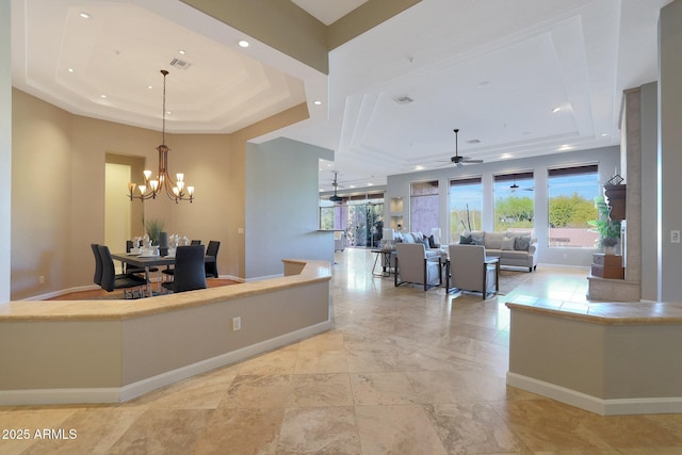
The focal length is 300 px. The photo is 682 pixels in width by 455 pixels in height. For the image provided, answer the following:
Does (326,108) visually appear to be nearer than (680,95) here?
No

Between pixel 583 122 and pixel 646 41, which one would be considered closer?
pixel 646 41

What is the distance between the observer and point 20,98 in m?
4.50

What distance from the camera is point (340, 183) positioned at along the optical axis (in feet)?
47.8

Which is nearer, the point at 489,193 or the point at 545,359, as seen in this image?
the point at 545,359

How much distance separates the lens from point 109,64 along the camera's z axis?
4.26 metres

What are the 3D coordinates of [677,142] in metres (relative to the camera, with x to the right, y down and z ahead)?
(2.89, -0.73, 2.54)

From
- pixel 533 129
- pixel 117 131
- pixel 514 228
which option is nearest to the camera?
pixel 117 131

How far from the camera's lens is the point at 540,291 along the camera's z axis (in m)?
5.56

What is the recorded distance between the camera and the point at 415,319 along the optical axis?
3.96 metres

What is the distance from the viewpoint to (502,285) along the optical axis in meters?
6.16

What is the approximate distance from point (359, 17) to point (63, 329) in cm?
368

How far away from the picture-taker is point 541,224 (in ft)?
29.8

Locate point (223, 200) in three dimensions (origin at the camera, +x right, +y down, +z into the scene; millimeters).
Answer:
(-2685, -607, 6758)

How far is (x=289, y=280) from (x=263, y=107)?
371 centimetres

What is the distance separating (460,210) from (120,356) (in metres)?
10.8

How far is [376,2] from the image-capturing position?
2842mm

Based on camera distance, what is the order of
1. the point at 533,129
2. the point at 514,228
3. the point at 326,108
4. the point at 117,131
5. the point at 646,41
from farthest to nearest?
1. the point at 514,228
2. the point at 533,129
3. the point at 117,131
4. the point at 326,108
5. the point at 646,41

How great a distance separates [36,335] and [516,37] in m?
5.03

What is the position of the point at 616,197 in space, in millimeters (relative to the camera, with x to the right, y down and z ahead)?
(4211, -456, 4531)

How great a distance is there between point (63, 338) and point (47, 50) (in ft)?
12.8

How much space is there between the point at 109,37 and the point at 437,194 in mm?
10326

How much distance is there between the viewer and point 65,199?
17.6 ft
